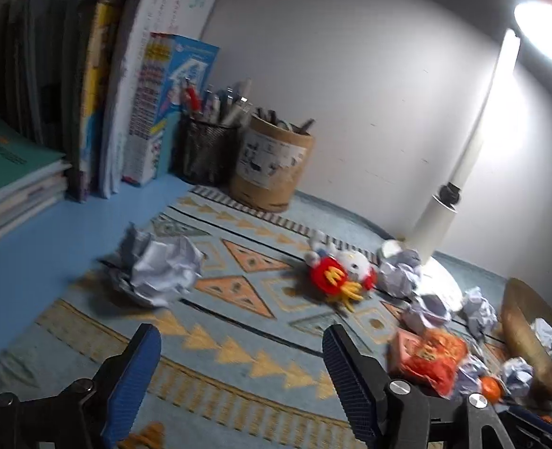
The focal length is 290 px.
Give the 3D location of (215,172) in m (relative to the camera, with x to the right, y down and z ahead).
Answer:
(-0.090, -0.079, 0.429)

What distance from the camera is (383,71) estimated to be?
38.3cm

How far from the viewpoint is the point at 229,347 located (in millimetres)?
201

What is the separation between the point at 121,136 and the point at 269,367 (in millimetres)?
304

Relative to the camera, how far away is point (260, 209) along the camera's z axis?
410 millimetres

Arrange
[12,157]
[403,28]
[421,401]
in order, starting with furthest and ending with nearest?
[403,28], [12,157], [421,401]

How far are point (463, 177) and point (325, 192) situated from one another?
0.229m

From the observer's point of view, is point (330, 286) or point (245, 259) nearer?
point (330, 286)

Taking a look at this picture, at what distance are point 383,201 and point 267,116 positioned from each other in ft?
0.783

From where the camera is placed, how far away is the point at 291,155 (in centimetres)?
37.9

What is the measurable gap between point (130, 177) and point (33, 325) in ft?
0.836

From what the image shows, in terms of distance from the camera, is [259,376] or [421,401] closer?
[421,401]

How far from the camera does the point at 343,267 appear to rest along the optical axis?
297 mm

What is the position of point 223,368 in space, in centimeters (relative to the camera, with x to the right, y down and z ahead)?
(-3.5, 10.1, 18.4)

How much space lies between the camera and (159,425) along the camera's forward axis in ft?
0.431

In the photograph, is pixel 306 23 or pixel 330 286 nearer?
pixel 330 286

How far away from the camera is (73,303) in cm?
17.8

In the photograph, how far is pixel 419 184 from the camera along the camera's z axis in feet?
1.453

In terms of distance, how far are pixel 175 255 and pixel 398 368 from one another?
0.695 feet

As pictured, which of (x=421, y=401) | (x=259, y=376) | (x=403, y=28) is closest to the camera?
(x=421, y=401)

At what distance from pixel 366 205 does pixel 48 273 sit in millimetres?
456

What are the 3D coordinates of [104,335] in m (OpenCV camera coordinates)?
(-0.120, 0.077, 0.168)

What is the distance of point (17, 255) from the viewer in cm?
18.7
